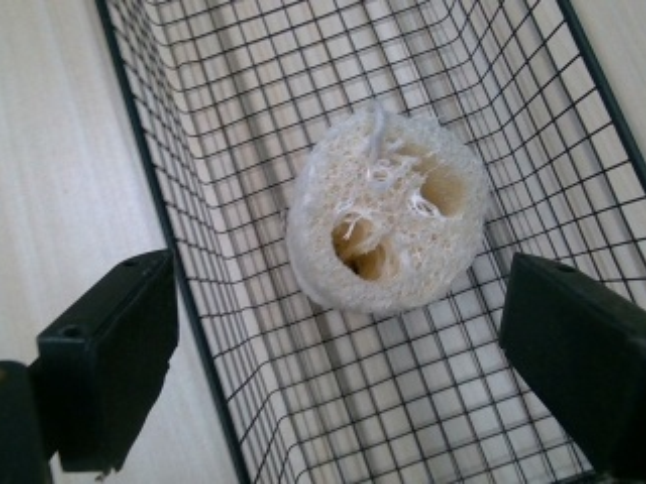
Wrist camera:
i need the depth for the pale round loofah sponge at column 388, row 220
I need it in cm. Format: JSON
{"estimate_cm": 13.4}
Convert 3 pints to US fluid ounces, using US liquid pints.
48 US fluid ounces
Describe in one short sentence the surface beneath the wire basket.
The basket is on a pale, wood-grain surface.
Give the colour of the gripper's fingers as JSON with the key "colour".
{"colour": "black"}
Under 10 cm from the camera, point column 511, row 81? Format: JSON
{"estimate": false}
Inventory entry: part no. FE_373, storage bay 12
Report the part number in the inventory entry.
FE_373
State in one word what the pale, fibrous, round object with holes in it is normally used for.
Scrubbing
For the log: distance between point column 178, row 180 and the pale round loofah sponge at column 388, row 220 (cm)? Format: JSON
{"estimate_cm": 12.8}
